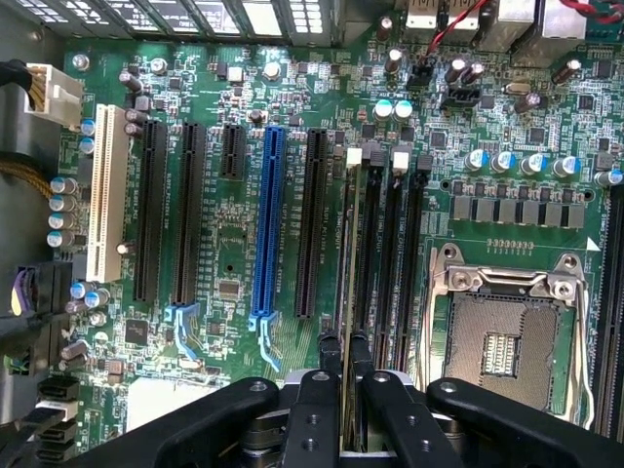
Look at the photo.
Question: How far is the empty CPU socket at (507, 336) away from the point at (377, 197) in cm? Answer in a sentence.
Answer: It's about 9.1 cm.

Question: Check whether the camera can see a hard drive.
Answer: Nope.

